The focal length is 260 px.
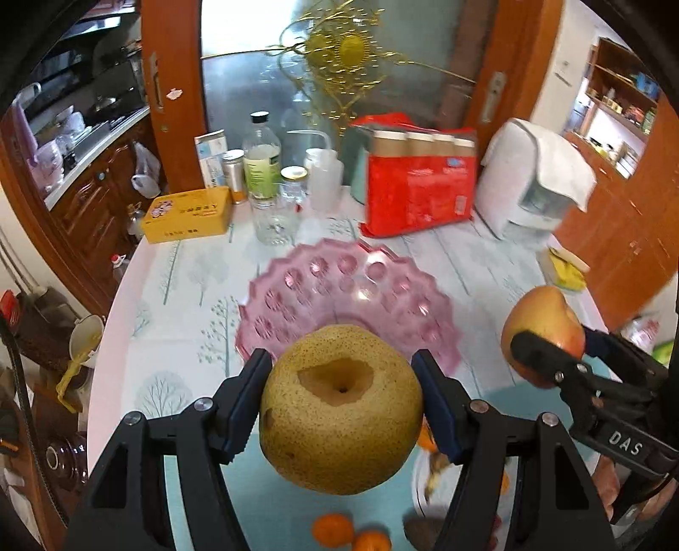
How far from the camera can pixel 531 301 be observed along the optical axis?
0.13 m

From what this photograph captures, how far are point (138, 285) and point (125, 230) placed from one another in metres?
1.22

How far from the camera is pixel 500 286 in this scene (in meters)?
0.46

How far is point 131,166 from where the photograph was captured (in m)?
1.09

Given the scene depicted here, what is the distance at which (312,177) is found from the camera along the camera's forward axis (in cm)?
47.4

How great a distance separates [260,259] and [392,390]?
0.39 metres

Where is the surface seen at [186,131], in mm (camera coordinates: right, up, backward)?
(-330, 341, -424)

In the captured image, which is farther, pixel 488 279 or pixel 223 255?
pixel 488 279

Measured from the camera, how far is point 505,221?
0.50 meters

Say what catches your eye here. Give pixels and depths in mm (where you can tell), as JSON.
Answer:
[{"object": "yellow box", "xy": [186, 214], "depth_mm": 420}, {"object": "red package", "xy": [418, 198], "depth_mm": 449}, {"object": "white appliance", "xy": [530, 186], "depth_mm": 407}, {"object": "apple", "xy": [541, 326], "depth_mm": 116}, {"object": "yellow-brown pear", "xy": [341, 409], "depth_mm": 76}, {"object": "pink glass fruit bowl", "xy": [348, 293]}]

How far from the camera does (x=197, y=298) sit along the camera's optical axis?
0.38 meters

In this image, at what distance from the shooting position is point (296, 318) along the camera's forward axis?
0.36m

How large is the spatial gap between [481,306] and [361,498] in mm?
372

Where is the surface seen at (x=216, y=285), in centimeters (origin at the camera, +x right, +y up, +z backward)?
(-19.7, 0.3, -39.4)

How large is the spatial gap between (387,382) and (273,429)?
1.66 inches

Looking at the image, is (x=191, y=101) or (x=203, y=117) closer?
(x=191, y=101)

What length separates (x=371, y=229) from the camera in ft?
1.56
